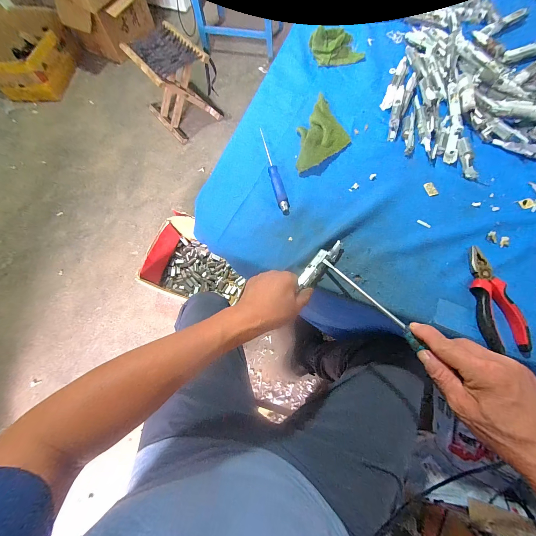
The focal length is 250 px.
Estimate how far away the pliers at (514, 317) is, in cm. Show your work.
Opposite edges: (472, 245), (528, 357)
Real span parallel to the image plane: about 18.6 cm
Apparent span = sqrt((528 - 472)^2 + (357 - 245)^2) = 125 px
Distance from the camera = focal length * real span / apparent span = 250 * 18.6 / 125 = 37.2 cm
